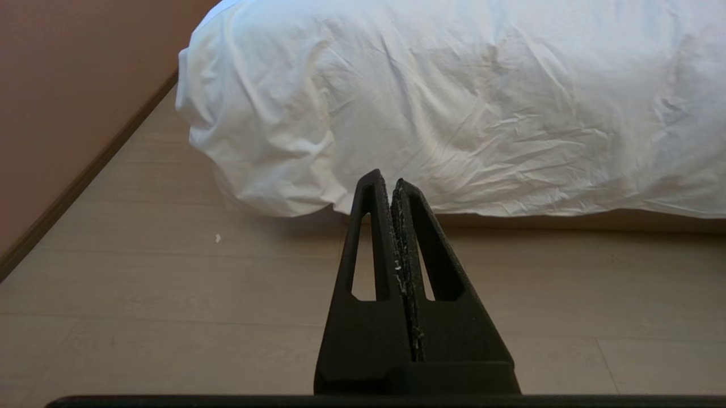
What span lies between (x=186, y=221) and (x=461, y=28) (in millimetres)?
919

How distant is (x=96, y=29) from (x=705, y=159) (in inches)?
68.64

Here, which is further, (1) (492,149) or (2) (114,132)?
(2) (114,132)

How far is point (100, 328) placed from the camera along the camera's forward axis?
874 millimetres

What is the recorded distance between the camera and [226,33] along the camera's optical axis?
28.26 inches

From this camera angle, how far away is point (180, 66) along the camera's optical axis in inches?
30.00

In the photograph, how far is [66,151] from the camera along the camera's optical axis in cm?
115.4

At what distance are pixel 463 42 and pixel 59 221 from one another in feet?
4.118

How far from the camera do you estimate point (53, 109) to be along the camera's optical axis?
1107mm

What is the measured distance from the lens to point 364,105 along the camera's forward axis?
0.708 m

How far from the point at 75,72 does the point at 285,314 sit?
41.42 inches

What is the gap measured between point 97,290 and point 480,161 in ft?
3.257

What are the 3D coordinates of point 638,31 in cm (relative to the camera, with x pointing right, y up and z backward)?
(48.3, 30.9, -64.9)

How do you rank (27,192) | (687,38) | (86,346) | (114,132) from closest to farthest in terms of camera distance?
(687,38)
(86,346)
(27,192)
(114,132)

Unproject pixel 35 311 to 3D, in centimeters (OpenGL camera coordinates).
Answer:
(-81.4, -26.2, -90.7)

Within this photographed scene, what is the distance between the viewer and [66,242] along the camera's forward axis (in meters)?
1.065

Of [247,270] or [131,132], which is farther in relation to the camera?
[131,132]

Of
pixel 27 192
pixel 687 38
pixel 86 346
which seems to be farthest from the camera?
pixel 27 192

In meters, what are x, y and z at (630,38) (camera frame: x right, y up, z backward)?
(0.467, 0.294, -0.645)

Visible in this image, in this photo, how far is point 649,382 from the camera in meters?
0.777

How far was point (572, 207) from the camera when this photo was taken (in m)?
0.796

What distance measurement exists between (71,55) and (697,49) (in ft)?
5.277

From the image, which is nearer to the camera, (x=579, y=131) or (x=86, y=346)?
(x=579, y=131)
